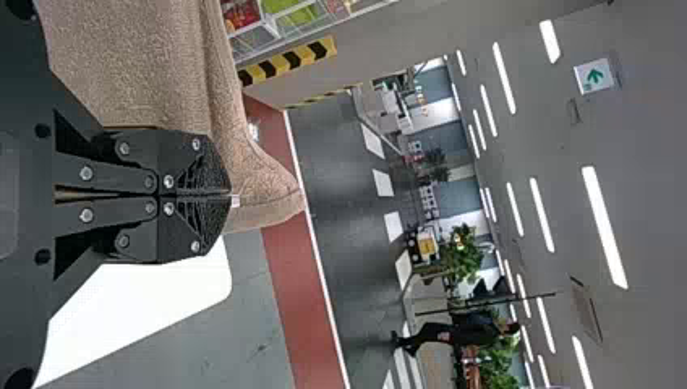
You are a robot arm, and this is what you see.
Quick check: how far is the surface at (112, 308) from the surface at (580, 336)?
Best guess: 662.7 cm.

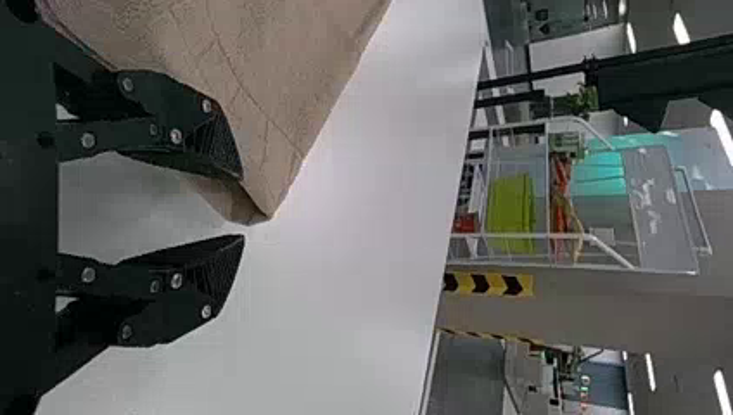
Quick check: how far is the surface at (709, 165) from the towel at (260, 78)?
Best guess: 308.3 cm.

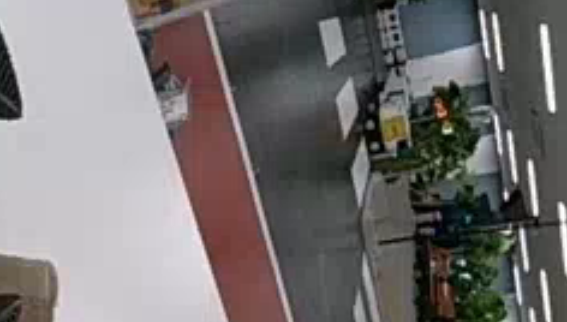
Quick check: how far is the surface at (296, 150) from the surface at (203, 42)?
Best guess: 171.3 cm.

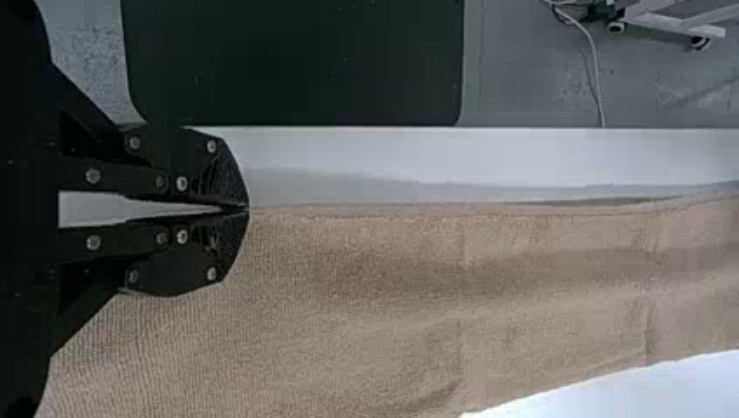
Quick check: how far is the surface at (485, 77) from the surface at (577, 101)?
Best guess: 35.8 cm.

